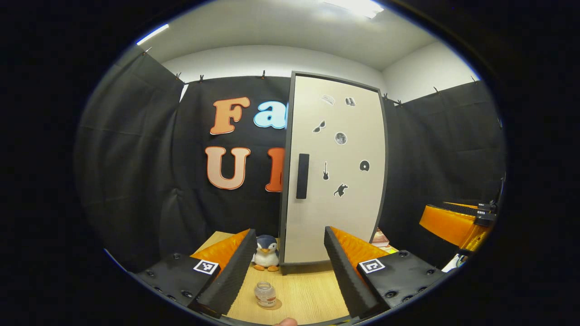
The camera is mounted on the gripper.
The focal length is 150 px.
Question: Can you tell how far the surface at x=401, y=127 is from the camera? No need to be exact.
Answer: Roughly 42 inches.

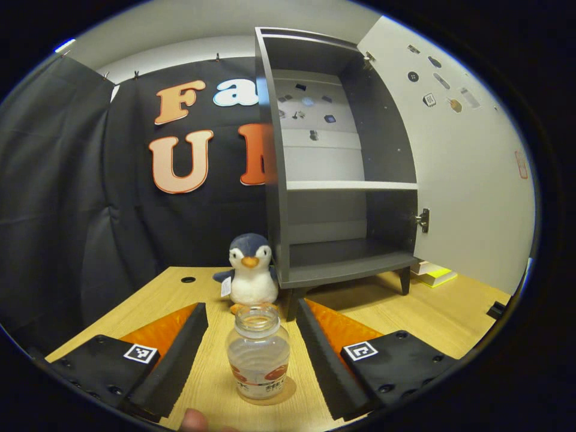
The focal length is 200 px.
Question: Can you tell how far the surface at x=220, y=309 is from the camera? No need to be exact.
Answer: Roughly 17 inches.

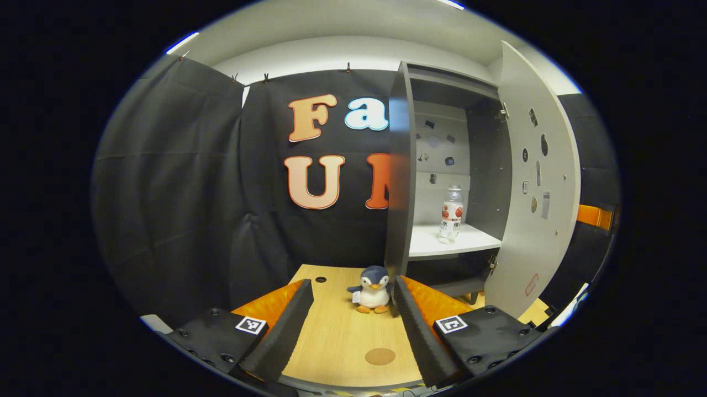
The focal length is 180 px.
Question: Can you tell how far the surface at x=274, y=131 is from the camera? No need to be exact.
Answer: Roughly 36 inches.

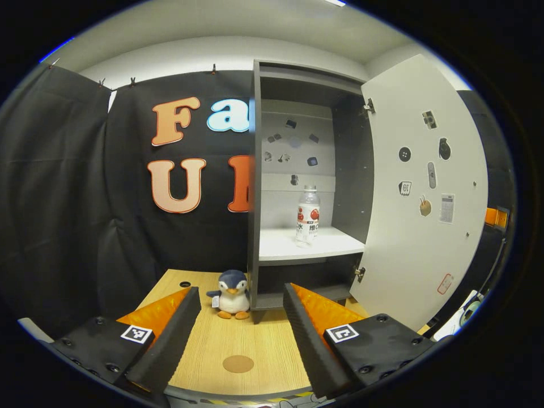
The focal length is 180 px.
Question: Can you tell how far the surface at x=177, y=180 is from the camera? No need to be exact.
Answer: Roughly 33 inches.

